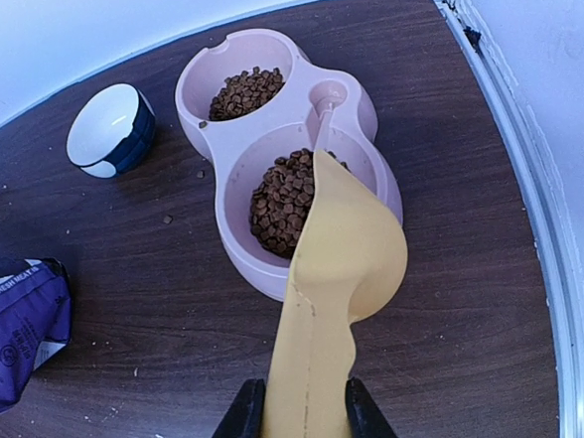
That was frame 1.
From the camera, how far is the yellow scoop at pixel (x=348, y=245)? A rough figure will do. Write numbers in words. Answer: Five inches
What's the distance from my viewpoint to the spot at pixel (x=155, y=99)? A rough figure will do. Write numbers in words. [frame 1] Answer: Sixteen inches
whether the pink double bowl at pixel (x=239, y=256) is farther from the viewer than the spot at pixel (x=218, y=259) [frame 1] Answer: No
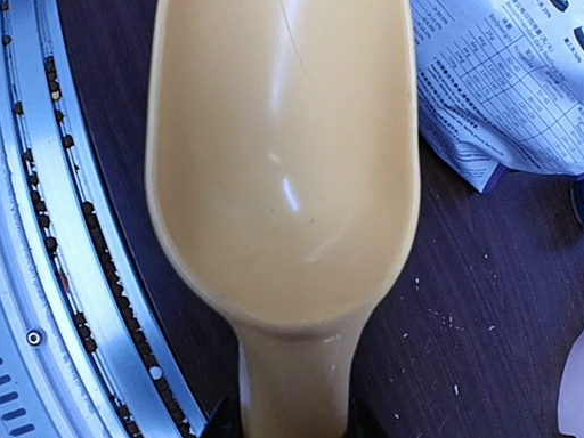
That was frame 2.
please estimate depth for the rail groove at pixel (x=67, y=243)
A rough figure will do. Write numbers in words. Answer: Eight inches
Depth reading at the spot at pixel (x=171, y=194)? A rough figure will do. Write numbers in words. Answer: Three inches
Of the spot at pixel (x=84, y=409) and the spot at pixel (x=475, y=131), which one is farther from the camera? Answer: The spot at pixel (x=475, y=131)
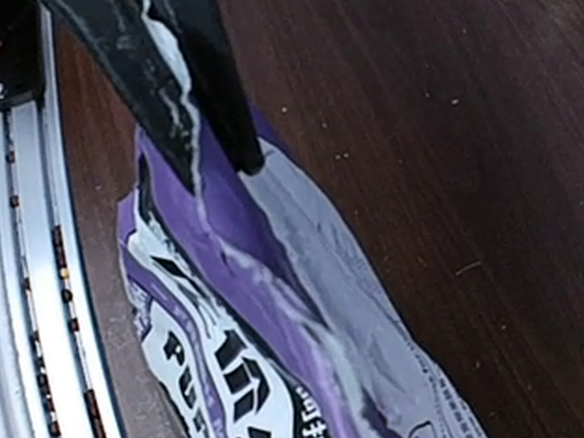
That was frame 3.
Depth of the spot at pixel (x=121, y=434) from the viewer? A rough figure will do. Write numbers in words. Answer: Fifteen inches
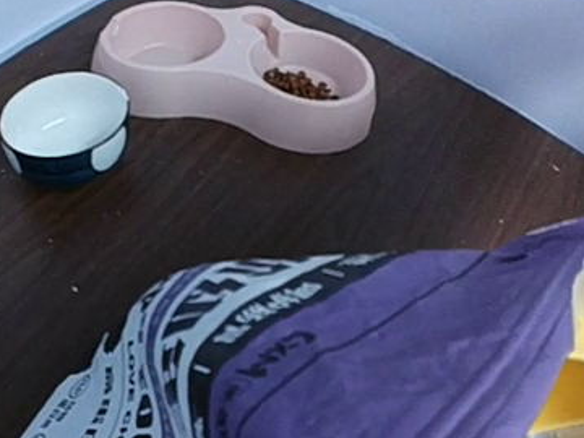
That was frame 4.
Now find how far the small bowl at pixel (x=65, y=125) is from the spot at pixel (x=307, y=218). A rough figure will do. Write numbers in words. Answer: Nine inches
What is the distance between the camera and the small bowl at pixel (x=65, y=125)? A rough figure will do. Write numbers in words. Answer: Eighteen inches
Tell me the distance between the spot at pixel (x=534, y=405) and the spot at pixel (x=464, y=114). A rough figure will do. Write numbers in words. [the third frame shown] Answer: Eight inches
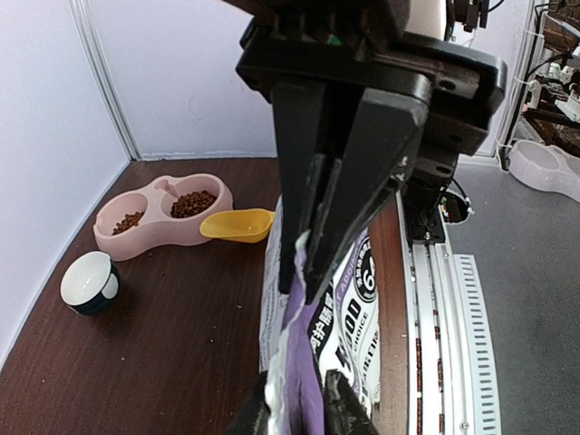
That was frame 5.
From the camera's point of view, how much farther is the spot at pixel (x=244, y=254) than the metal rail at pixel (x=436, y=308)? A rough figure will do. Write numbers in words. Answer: Four inches
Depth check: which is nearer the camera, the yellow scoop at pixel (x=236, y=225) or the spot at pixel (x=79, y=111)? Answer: The yellow scoop at pixel (x=236, y=225)
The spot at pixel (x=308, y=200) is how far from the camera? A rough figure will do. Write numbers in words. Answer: Four inches
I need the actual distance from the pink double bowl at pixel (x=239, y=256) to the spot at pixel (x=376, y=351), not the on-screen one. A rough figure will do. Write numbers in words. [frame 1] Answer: Five inches
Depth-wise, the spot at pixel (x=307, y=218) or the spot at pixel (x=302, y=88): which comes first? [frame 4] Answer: The spot at pixel (x=307, y=218)
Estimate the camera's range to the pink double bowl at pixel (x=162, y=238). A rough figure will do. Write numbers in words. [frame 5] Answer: Twenty-one inches
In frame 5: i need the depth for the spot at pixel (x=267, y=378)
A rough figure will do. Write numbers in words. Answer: Three inches
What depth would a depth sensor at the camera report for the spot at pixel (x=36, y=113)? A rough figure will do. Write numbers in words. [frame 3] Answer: Eighteen inches
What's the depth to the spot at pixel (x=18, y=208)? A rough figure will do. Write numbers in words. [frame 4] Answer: Seventeen inches
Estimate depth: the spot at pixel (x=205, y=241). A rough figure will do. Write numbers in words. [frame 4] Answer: Eighteen inches
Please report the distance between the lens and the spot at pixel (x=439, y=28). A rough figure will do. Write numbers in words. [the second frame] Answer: Eight inches
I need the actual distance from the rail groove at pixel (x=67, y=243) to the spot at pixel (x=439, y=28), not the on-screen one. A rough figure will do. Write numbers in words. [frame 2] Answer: Ten inches
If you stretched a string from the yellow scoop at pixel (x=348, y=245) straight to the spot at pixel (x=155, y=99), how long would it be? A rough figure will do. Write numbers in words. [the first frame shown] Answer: Fifteen inches
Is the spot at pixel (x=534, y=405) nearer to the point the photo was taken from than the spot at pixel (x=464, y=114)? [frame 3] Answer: Yes
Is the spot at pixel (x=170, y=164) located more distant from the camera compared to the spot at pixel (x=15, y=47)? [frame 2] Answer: No
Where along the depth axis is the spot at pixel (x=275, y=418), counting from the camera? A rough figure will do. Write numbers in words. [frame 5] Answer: Three inches
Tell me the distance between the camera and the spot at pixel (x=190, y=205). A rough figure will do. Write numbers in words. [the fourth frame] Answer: Eighteen inches
